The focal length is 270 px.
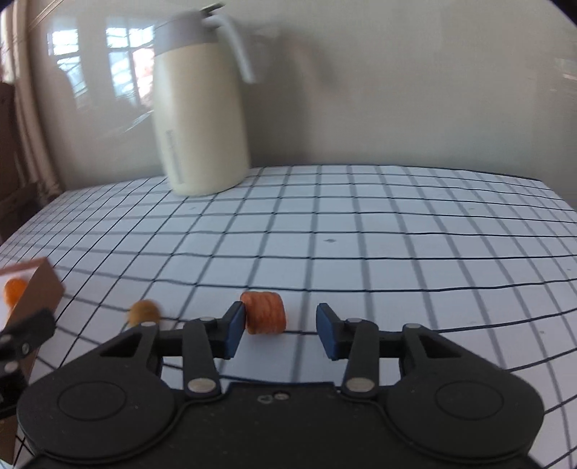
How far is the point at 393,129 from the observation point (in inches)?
15.90

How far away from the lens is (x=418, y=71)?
33.7 centimetres

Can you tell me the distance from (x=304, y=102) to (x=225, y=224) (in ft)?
0.850

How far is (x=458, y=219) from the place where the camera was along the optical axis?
0.882ft

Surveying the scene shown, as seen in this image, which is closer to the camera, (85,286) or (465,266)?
(465,266)

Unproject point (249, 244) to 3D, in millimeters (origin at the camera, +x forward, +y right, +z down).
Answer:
(269, -35, -1)

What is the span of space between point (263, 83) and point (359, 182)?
0.772 feet

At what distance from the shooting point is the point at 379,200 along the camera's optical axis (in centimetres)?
31.9

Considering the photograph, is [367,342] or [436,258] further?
[436,258]

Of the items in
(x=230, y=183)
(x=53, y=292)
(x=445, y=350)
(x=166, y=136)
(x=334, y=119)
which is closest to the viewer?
(x=445, y=350)

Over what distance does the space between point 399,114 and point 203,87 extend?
1.031ft

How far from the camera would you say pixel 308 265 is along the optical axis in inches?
9.25

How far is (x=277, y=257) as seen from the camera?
248mm

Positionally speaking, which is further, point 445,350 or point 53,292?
point 53,292

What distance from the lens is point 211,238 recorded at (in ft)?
0.939

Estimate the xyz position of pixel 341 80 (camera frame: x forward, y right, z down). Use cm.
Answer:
(37.4, 9.5, -27.2)

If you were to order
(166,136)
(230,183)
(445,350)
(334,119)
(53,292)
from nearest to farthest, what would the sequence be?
(445,350), (53,292), (166,136), (230,183), (334,119)

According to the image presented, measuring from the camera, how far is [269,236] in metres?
0.277

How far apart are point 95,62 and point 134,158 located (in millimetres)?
267

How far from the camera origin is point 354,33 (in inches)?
12.71

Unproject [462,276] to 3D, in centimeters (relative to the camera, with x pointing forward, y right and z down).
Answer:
(19.7, 15.6, 2.7)

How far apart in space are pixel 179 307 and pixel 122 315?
0.187 feet

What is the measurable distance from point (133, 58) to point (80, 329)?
0.507 metres
